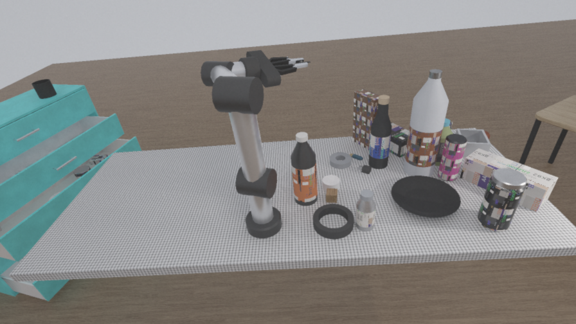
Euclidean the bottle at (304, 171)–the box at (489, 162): 0.512 metres
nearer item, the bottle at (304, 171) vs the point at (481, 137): the bottle at (304, 171)
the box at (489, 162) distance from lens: 0.871 metres
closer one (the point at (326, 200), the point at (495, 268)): the point at (326, 200)
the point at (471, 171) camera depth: 0.900 metres
